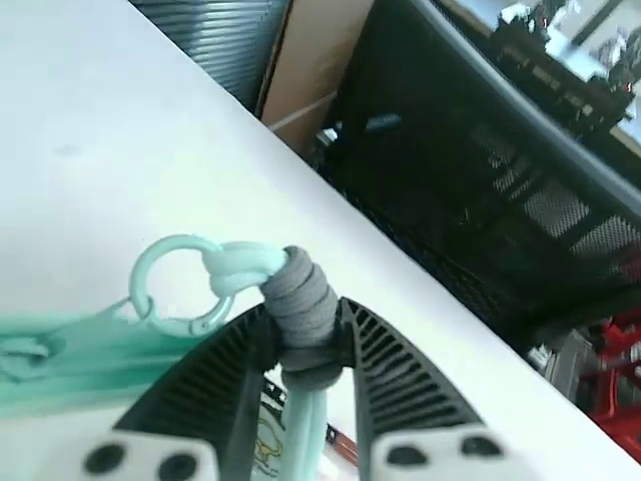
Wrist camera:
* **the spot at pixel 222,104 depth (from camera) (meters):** 0.56
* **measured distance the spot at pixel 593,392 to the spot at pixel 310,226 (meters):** 1.56
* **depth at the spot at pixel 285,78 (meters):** 1.33
